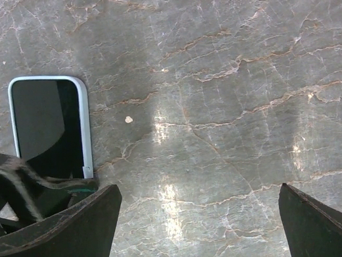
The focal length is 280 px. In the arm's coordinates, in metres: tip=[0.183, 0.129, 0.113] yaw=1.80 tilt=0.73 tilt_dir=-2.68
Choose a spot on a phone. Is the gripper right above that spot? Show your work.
Phone: pixel (50, 125)
Going straight down, the gripper lands at: (224, 157)
Error right in the picture: about -0.164 m
Error up in the picture: about 0.029 m
Picture right, in the arm's axes = (cos(yaw), sin(yaw)) = (cos(1.80), sin(1.80)) = (-0.227, 0.974)
Picture up, in the arm's axes = (-sin(yaw), cos(yaw)) = (-0.974, -0.227)
Move = error right * picture right + error up * picture up = -0.164 * (-0.227, 0.974) + 0.029 * (-0.974, -0.227) = (0.009, -0.166) m
Target = tip + move = (0.183, 0.129) + (0.009, -0.166) = (0.192, -0.037) m
Length of the move = sqrt(0.009^2 + (-0.166)^2) = 0.166 m
Lined up (within 0.02 m)? 0.166 >= 0.02, so no
